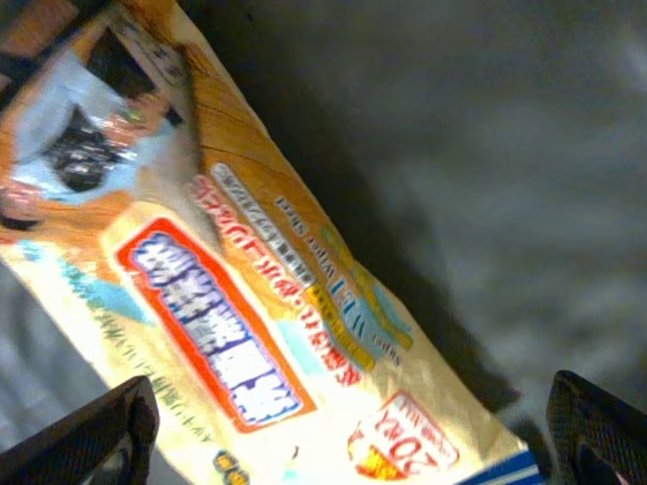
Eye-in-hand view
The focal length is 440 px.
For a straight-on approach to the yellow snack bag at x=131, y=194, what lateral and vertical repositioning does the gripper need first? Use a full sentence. In the plane at right angles to the fingers, the tool must move to align with the yellow snack bag at x=131, y=194 by 6.7 centimeters to the left and 2.8 centimeters up.
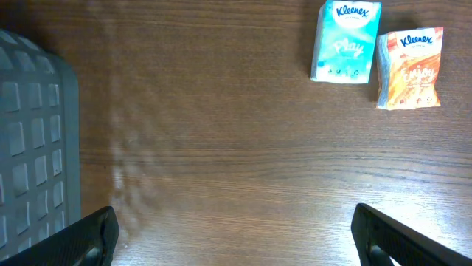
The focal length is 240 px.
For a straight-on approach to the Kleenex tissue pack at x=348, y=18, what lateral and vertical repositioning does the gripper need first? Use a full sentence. In the plane at right angles to the fingers, the tool must move to align with the Kleenex tissue pack at x=348, y=18 by 10.6 centimeters to the right and 7.1 centimeters up.
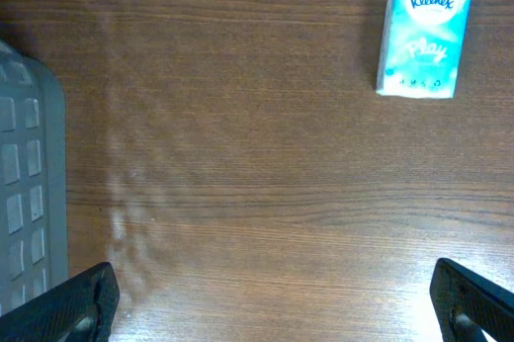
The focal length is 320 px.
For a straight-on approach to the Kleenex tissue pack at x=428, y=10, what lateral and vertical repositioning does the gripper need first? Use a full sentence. In the plane at right angles to the fingers, the tool must move to align with the Kleenex tissue pack at x=428, y=10 by 10.8 centimeters to the right and 7.1 centimeters up.
